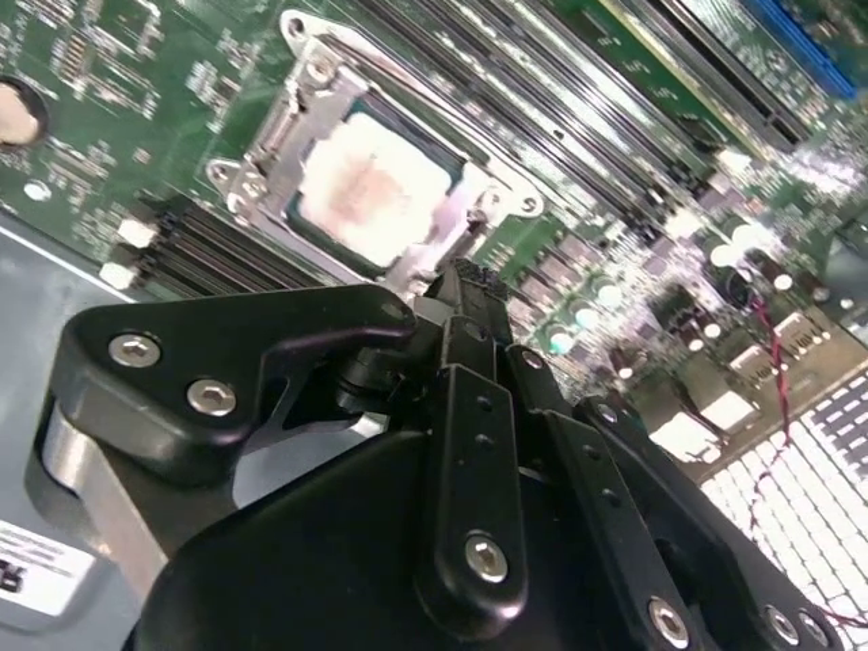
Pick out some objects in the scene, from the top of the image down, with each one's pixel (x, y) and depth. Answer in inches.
1. black RAM slot: [697, 48], 6.0 in
2. blue connector slot: [813, 60], 6.3 in
3. black RAM slot: [452, 68], 6.5 in
4. green motherboard: [674, 148], 6.9 in
5. red wire: [761, 308], 7.3 in

